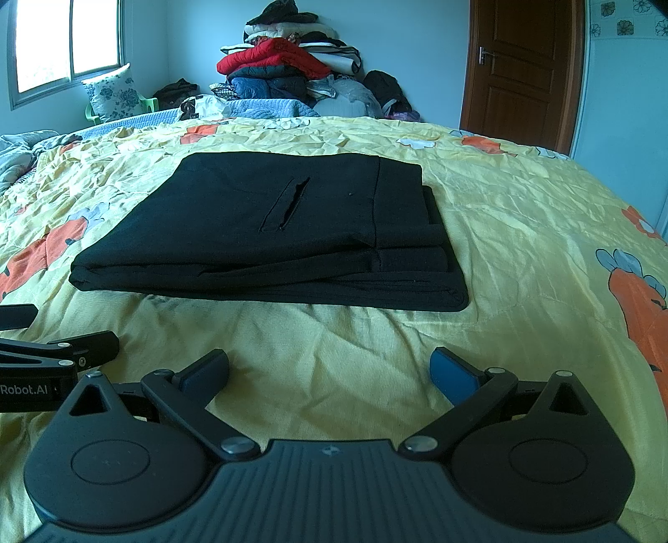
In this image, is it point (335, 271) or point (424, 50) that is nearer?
point (335, 271)

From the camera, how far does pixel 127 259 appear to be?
6.86 inches

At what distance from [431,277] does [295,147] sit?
0.322m

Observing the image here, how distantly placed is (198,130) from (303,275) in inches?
23.40

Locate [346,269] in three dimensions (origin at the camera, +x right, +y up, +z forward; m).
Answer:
(0.008, 0.007, 0.176)

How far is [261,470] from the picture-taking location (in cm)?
4.9

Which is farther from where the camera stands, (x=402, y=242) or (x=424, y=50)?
(x=424, y=50)

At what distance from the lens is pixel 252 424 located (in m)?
0.120

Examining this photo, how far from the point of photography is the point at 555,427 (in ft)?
0.172

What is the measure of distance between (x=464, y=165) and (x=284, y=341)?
13.84 inches

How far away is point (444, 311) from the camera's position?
17.0cm

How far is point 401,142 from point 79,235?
46.4 cm

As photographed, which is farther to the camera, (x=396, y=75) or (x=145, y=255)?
(x=396, y=75)

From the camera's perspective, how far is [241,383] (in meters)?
0.137

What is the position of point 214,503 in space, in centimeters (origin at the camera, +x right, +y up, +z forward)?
(-1.9, -3.6, 3.9)

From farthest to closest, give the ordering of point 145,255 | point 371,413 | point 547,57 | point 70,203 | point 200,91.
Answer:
1. point 200,91
2. point 547,57
3. point 70,203
4. point 145,255
5. point 371,413

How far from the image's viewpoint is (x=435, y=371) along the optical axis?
131mm

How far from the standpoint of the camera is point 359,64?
1.787m

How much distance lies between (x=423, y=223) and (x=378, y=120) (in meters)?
0.498

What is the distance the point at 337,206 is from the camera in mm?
213

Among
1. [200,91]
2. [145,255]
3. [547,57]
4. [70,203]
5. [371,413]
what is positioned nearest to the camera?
[371,413]

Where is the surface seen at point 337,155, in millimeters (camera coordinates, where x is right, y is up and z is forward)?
(5, 117, 273)

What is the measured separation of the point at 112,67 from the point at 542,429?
2.985m
